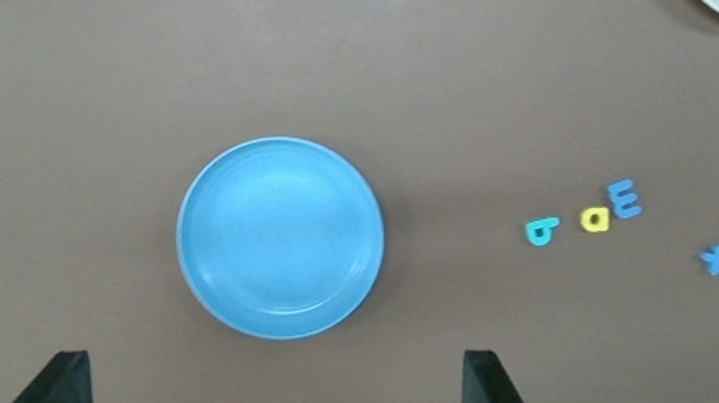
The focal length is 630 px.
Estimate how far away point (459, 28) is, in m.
0.610
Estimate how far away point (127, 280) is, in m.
0.635
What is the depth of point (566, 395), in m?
0.630
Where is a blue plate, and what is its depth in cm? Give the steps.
Location: (280, 239)
Edge pixels: (176, 238), (384, 238)
Size in the image = 384 - 176 = 208 px
Real size ≈ 19.9 cm
Depth = focal length * real size / size in the image = 630 * 19.9 / 208 = 60.3 cm
